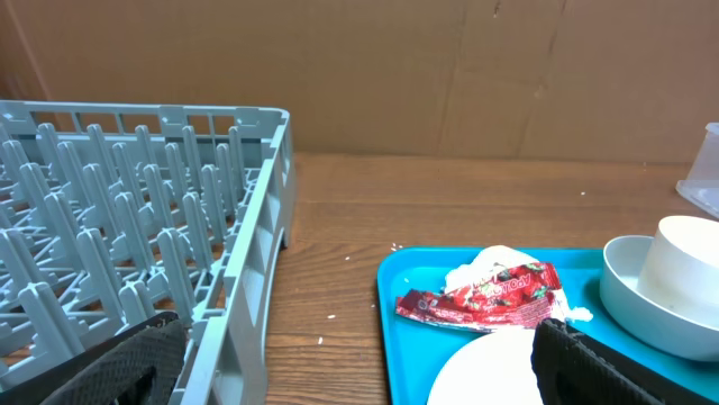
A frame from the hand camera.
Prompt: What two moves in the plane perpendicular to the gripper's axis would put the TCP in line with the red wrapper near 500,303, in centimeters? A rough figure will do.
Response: Move the gripper 12 cm right and 13 cm down.

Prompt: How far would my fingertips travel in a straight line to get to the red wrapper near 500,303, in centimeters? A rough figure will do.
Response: My estimate: 24 cm.

